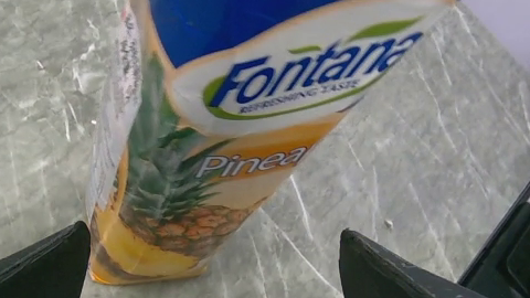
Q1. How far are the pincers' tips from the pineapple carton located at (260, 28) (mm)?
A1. 82 mm

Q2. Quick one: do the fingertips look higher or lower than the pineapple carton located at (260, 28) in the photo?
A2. lower

